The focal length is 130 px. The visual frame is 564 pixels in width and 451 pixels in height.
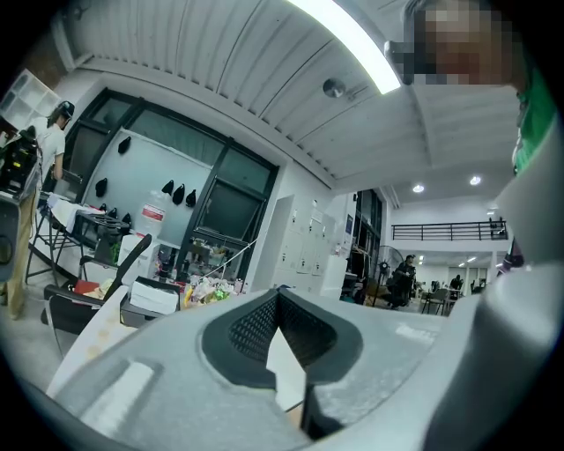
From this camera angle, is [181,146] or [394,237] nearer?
[181,146]

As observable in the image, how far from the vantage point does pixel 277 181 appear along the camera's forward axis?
2.232 metres

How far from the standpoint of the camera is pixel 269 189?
2303 mm

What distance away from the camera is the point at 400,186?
4.768 m

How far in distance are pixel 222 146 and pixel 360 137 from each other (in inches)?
85.40

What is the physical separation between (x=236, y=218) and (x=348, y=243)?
8.927 ft

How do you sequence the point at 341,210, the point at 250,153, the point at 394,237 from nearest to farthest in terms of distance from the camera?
the point at 250,153
the point at 341,210
the point at 394,237

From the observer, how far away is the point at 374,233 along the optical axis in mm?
5068

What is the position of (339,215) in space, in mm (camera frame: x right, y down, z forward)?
(1388, -186, 2948)

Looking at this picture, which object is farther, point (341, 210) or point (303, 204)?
point (341, 210)

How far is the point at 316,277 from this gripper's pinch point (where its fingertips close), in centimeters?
187.4

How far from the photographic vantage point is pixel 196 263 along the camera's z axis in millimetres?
1731

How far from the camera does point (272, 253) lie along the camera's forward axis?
1.570m

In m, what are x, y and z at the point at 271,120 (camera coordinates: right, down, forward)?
(-0.126, -1.595, 1.756)

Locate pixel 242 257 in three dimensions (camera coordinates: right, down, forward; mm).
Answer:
(-633, 584, 2180)

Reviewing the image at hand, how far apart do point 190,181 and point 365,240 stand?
542.9 cm

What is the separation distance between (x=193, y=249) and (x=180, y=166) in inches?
47.24

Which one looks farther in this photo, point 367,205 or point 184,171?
point 367,205

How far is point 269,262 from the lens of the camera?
1.553 m

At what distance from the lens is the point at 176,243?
1.534 m

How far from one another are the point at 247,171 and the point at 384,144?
2.253 meters

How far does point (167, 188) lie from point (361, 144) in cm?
287.6

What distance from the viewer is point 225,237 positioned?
184.6cm

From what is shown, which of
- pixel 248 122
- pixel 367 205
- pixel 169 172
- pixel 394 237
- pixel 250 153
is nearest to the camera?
pixel 169 172

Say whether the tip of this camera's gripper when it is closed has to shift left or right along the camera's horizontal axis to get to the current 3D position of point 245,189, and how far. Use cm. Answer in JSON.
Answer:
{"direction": "left", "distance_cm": 54.5}

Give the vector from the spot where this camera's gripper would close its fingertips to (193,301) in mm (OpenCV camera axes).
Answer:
(-400, 302, 380)

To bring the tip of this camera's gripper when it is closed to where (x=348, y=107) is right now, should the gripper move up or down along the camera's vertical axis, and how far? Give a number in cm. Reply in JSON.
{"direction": "up", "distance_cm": 149.3}
